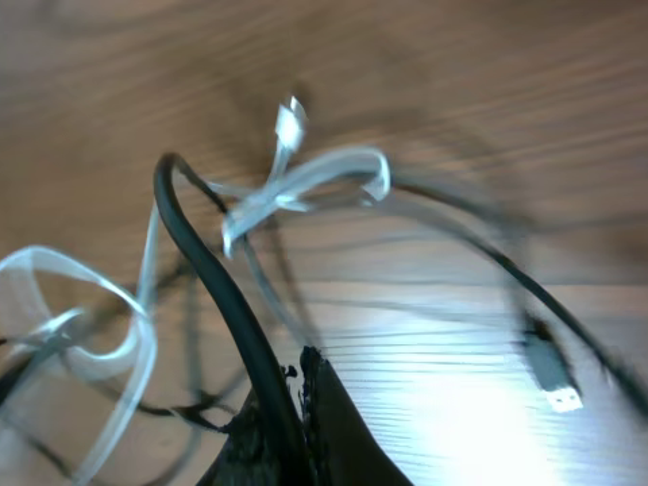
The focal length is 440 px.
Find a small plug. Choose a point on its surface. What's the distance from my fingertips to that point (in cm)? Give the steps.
Where the fingertips would meet: at (282, 402), depth ≈ 9.5 cm
Small plug: at (544, 355), depth ≈ 21.8 cm
Forward = object depth − fingertip depth = 21.8 − 9.5 = 12.3 cm
Right of the fingertips ≈ 13.1 cm
Down from the fingertips ≈ 2.2 cm
Distance = √(forward² + right² + down²) = √(12.3² + 13.1² + 2.2²) = 18.1 cm
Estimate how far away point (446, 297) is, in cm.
23.2
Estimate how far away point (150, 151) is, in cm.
29.5
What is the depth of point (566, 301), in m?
0.21
